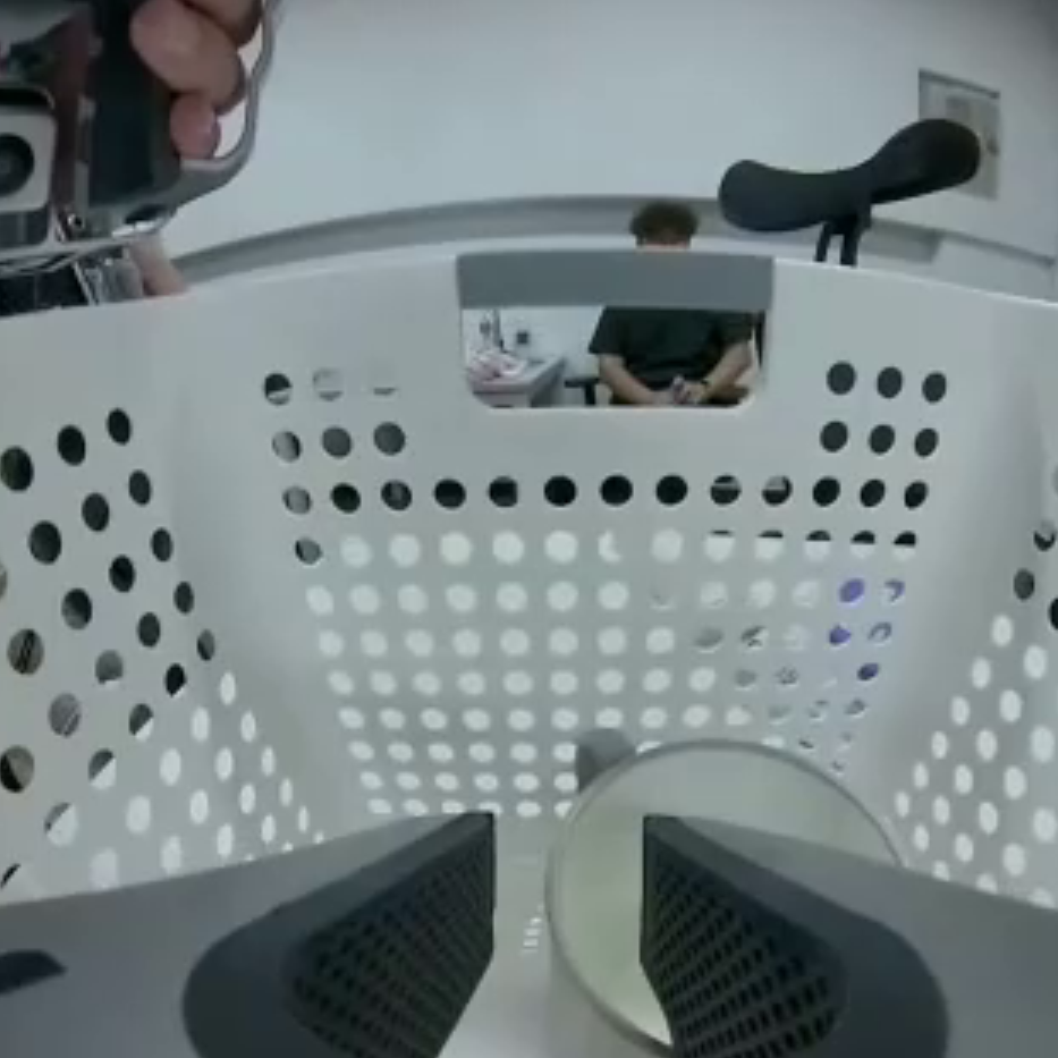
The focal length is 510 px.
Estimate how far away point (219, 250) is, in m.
2.214
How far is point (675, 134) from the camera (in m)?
1.844
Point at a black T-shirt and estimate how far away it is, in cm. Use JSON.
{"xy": [658, 345], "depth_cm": 169.6}
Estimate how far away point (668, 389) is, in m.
1.723
